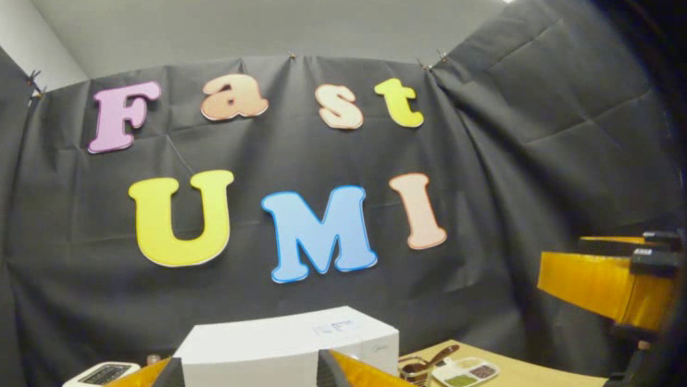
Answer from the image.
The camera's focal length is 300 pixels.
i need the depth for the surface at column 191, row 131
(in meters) About 0.946 meters from the camera.
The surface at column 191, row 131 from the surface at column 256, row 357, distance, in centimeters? It comes to 88.9 centimeters.
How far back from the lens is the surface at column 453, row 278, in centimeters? Approximately 103.8 centimeters.
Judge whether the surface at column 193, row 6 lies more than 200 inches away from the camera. No
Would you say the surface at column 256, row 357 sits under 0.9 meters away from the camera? Yes
